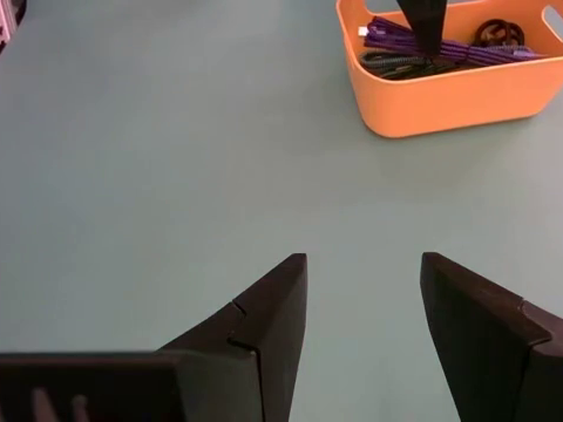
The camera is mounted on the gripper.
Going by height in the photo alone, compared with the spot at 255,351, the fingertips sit higher.
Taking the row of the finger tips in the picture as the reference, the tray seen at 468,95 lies above it.
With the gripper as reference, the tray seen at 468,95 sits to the right.
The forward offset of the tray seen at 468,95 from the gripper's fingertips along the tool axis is 9.0 inches.
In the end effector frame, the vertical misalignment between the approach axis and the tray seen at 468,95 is 1.3 inches up.
